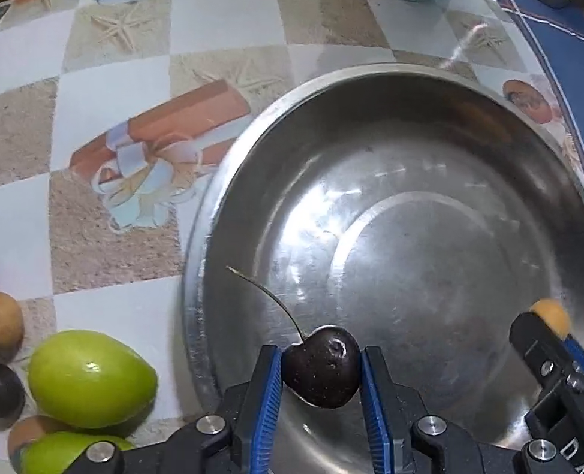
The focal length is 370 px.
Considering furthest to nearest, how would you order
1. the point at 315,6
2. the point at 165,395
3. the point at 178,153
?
the point at 315,6 → the point at 178,153 → the point at 165,395

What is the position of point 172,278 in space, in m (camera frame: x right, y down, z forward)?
(-0.053, 0.018, 0.155)

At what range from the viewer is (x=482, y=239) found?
7.33 inches

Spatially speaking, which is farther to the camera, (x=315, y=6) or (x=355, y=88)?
(x=315, y=6)

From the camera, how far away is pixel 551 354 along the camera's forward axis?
11.4 cm

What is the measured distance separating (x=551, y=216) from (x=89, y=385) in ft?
0.831

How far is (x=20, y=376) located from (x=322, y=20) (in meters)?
0.259

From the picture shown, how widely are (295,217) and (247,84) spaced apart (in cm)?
7.8

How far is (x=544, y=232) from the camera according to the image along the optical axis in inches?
7.45

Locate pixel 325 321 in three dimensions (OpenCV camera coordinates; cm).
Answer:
(1.5, 3.8, 16.1)

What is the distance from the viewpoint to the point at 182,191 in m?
0.164

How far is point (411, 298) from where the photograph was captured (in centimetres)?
17.1

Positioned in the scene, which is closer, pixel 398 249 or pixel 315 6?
pixel 398 249

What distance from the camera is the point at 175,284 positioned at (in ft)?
0.507

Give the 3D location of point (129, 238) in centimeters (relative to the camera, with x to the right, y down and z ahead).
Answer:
(-7.4, 0.0, 15.5)

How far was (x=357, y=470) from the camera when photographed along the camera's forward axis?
0.467ft

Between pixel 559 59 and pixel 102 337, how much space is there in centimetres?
41.1

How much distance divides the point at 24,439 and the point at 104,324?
0.077 meters

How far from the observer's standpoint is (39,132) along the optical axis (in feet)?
0.517

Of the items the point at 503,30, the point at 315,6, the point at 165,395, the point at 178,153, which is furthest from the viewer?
the point at 503,30

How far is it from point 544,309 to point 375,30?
0.195m

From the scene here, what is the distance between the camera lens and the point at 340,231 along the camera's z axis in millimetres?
172
